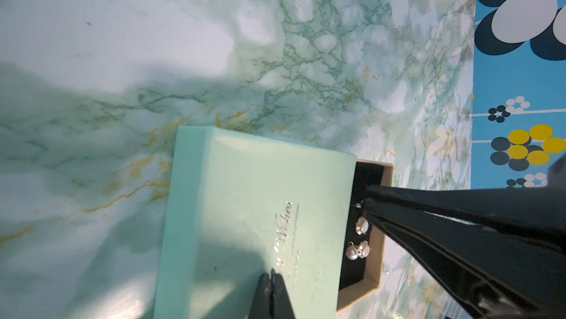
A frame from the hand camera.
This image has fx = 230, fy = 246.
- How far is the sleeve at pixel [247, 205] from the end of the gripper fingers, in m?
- approximately 0.035 meters
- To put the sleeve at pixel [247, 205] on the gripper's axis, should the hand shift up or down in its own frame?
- up
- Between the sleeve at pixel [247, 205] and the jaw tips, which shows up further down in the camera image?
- the jaw tips
